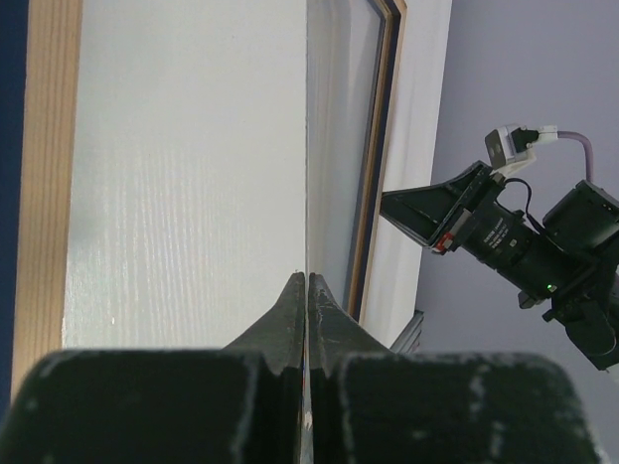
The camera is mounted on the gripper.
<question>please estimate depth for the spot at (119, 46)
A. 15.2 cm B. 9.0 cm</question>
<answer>A.</answer>
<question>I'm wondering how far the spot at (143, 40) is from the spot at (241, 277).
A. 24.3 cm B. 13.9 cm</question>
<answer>B.</answer>
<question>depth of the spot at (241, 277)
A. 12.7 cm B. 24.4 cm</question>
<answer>B.</answer>
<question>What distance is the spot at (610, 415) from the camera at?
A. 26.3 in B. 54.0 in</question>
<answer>A.</answer>
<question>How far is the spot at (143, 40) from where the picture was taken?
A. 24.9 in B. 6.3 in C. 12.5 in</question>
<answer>B.</answer>
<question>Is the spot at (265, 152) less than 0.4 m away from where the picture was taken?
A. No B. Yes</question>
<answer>B.</answer>
